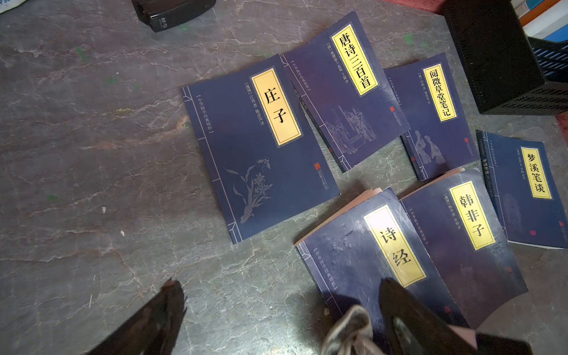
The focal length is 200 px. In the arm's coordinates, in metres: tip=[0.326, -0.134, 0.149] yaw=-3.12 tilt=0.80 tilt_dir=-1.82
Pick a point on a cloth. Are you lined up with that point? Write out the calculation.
Cloth: pixel (350, 332)
Where the gripper would land if it went straight down: (249, 261)
Offset right in the picture: about 0.109 m
Offset up in the picture: about -0.067 m
Picture right, in the arm's axes = (cos(yaw), sin(yaw)) = (cos(-3.12), sin(-3.12)) = (-1.000, -0.022)
Picture up, in the arm's axes = (-sin(yaw), cos(yaw)) = (0.022, -1.000)
Move = offset right * picture right + offset up * picture up = 0.109 * (-1.000, -0.022) + (-0.067) * (0.022, -1.000) = (-0.110, 0.065) m
Target = tip + move = (0.326, -0.134) + (-0.110, 0.065) = (0.216, -0.069) m
Length of the move = sqrt((-0.110)^2 + 0.065^2) = 0.128 m
Lined up (within 0.02 m)? 0.128 >= 0.02, so no
